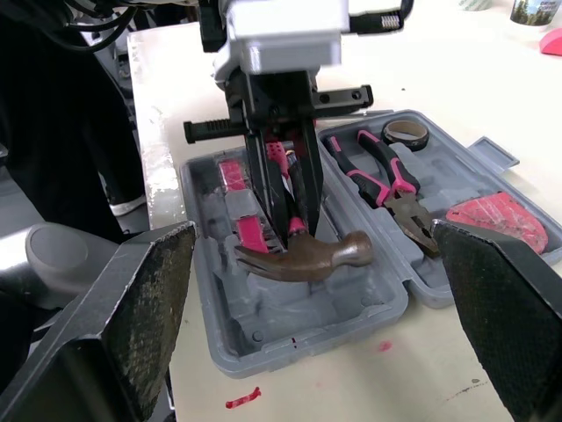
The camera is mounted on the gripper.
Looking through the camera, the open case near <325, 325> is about 0.201 metres away.
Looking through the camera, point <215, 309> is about 0.201 metres away.
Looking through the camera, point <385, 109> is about 0.385 metres away.
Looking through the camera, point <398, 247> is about 0.227 metres away.
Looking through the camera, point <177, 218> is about 0.278 metres away.
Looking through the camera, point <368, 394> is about 0.180 metres away.
